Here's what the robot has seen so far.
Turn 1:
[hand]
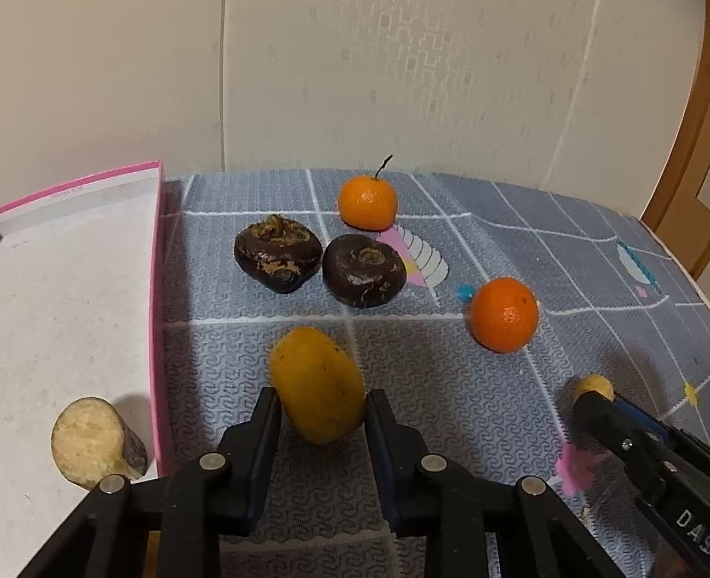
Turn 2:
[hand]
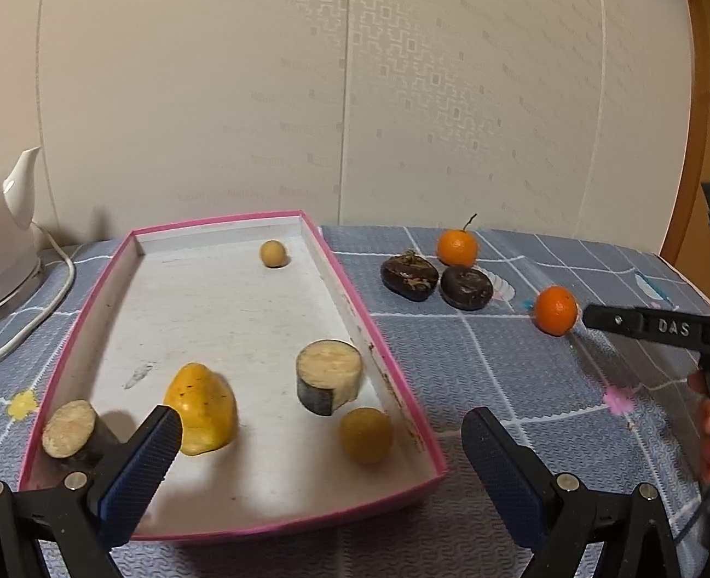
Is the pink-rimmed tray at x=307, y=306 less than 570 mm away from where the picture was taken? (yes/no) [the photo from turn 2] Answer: yes
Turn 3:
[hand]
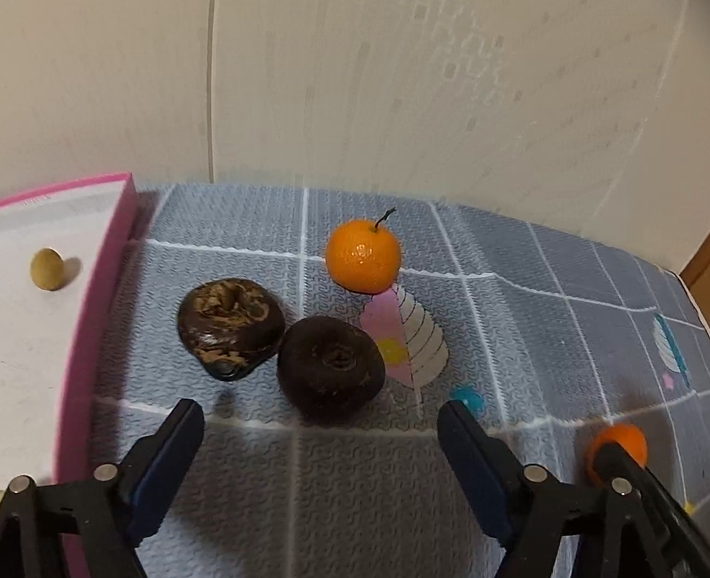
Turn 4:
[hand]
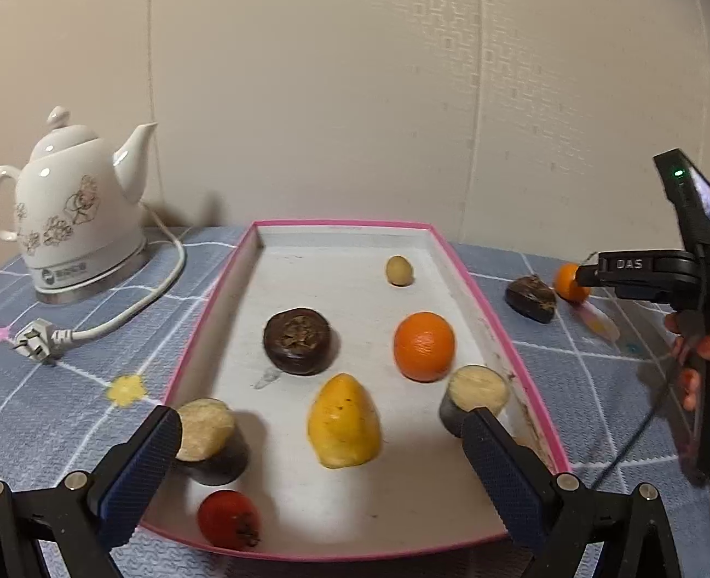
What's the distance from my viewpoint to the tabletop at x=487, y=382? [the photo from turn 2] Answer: roughly 196 mm
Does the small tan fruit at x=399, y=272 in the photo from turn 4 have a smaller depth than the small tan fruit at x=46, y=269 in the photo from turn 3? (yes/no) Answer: no
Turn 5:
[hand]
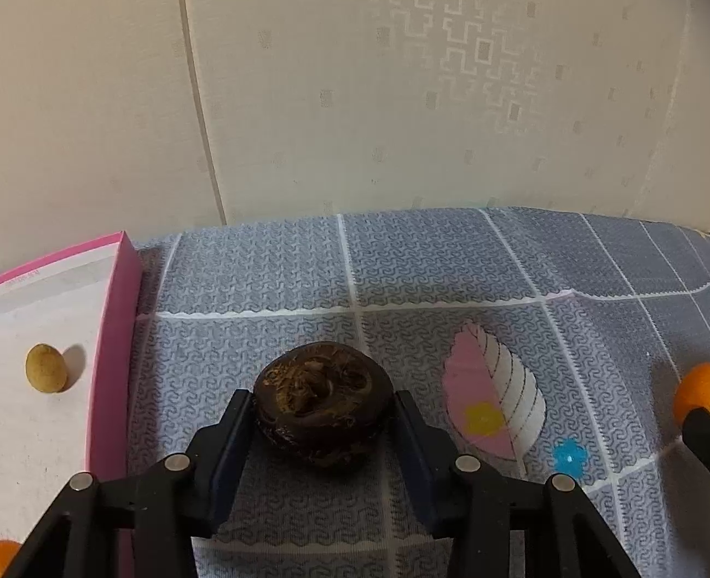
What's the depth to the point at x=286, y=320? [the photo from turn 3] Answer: roughly 163 mm
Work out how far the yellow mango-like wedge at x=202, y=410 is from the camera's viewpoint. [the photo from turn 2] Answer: roughly 132 mm
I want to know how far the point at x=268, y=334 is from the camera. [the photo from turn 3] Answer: roughly 136 mm
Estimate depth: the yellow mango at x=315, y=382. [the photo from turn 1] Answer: roughly 102 mm
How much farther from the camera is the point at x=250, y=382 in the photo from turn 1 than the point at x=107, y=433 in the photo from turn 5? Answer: 47 mm
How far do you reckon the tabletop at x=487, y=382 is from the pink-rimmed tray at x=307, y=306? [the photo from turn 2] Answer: roughly 138 mm
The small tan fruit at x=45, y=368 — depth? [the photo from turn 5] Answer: roughly 101 mm
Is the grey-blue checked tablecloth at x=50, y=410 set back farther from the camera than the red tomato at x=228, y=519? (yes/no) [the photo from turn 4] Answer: yes
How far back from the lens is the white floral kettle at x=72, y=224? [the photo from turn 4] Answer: roughly 218 mm
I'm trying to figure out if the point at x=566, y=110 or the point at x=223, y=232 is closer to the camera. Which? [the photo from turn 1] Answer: the point at x=223, y=232
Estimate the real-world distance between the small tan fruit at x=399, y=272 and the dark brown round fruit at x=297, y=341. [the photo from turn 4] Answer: roughly 123 mm
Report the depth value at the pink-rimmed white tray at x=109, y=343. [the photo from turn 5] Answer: roughly 111 mm
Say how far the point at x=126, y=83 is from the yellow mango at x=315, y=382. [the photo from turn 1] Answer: roughly 286 mm
